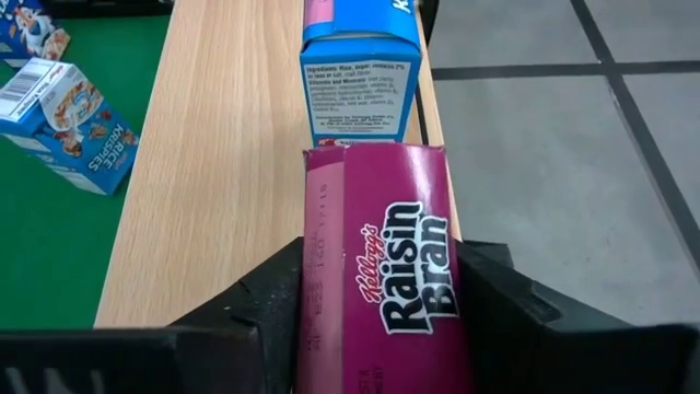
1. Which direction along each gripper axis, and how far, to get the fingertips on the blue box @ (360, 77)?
1 centimeter to the left, 5 centimeters up and 4 centimeters forward
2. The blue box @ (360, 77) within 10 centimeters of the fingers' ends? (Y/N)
Y
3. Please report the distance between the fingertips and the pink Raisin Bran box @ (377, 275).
around 3 centimeters
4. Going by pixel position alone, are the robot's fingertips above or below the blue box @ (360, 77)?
below
